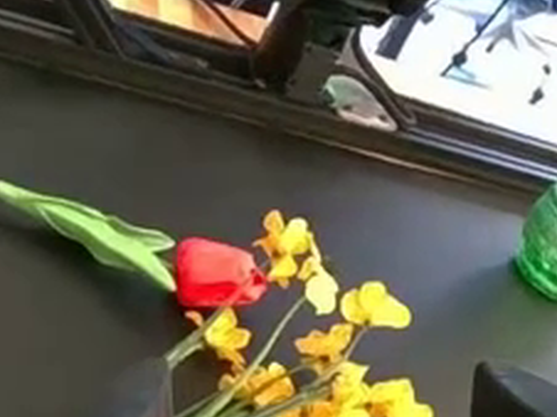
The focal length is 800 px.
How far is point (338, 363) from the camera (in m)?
0.364
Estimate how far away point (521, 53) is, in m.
3.702
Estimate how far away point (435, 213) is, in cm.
57.6
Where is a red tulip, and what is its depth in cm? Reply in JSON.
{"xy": [220, 280], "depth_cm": 37.7}
